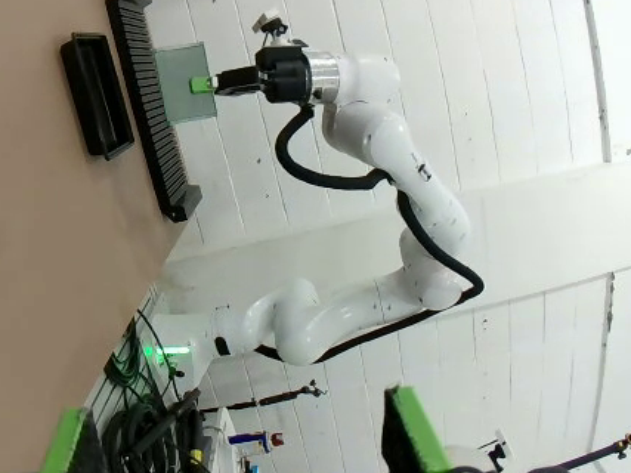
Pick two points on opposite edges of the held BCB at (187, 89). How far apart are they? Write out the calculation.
Real span: about 11.9 cm
Opposite edges: (179, 46), (193, 120)
Span in the image = sqrt((193 - 179)^2 + (120 - 46)^2) = 75 px
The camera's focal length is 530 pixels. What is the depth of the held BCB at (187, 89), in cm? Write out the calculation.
Distance = focal length * real span / span in the image = 530 * 11.9 / 75 = 84.1 cm
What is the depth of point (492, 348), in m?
2.48
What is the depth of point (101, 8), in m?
0.87
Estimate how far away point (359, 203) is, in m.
2.23
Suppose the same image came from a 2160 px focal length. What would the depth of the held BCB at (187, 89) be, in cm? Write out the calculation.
Distance = focal length * real span / span in the image = 2160 * 11.9 / 75 = 342.7 cm
